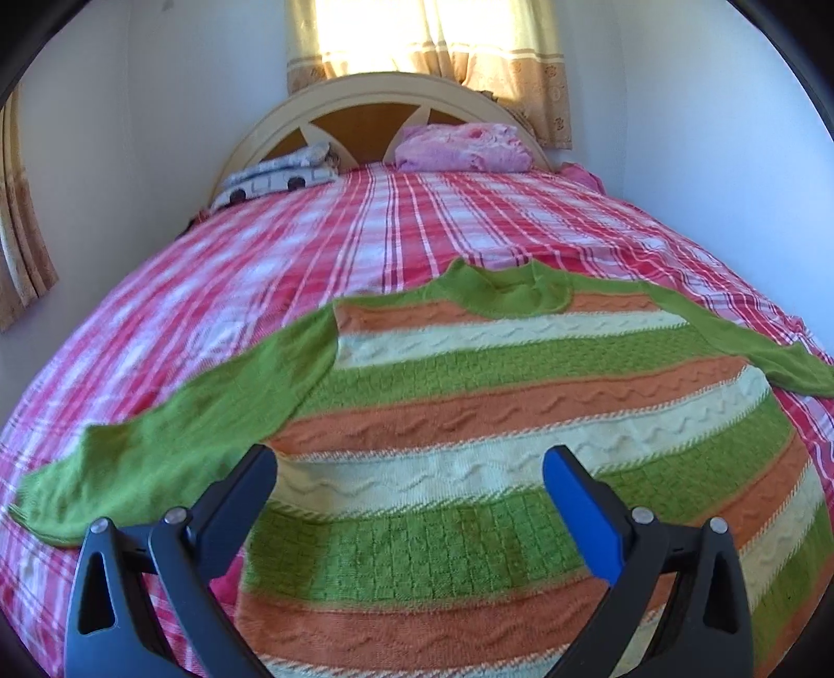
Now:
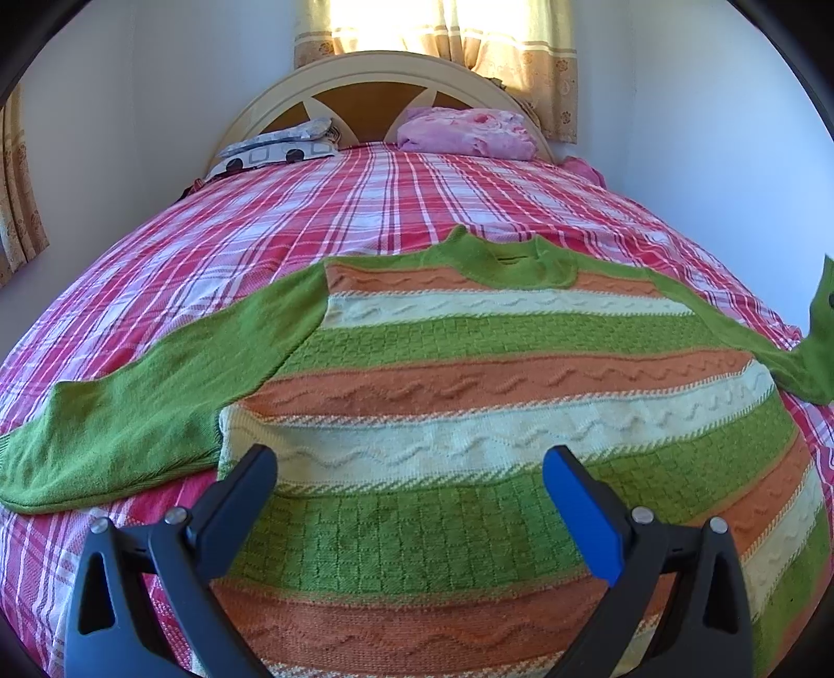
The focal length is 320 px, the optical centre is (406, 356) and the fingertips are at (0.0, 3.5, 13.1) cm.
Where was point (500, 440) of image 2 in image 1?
[496, 466]
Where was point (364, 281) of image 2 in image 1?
[371, 320]
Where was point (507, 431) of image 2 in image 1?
[502, 457]
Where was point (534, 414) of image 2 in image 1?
[526, 441]
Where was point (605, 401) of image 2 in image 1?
[594, 423]
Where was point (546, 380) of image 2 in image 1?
[539, 408]
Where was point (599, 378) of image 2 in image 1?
[588, 402]
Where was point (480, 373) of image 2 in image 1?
[478, 405]
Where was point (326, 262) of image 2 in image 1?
[334, 303]
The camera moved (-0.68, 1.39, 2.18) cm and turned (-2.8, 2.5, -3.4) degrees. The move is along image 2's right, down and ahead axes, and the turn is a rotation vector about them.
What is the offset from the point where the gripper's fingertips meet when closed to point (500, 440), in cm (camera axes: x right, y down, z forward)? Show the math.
Same point in image 1: (496, 466)
Lens distortion: small
With the camera's turn undone = (496, 466) rotated by (2.8, -2.5, 3.4) degrees = (474, 452)
Disparity in x = 474 − 500 = -26 px
Pixels from centre = 474 − 406 = 68 px
Depth = (focal length × move right − pixels from centre × move ahead) ÷ disparity = (320 × (-0.68) − 68 × 2.18) ÷ (-26) = (-217.6 − 148.24) ÷ (-26) = -365.84 ÷ (-26) = 14.1 cm
Right of the camera ≈ 4.4 cm
Down from the camera ≈ 3.9 cm
Offset = (right, down, depth) − fingertips = (4.4, 3.9, 14.1) − (0.0, 3.5, 13.1) = (4.4, 0.4, 1.0) cm
Would closing now pinch that exact spot? maybe
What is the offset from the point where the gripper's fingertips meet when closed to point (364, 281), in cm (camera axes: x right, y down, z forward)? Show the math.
Same point in image 1: (371, 320)
Lens distortion: too large to triangulate
Estimated depth ≈ 25.9 cm
Right of the camera ≈ -3.5 cm
Down from the camera ≈ -6.3 cm
Offset = (right, down, depth) − fingertips = (-3.5, -6.3, 25.9) − (0.0, 3.5, 13.1) = (-3.5, -9.8, 12.8) cm
Would closing now pinch that exact spot? no
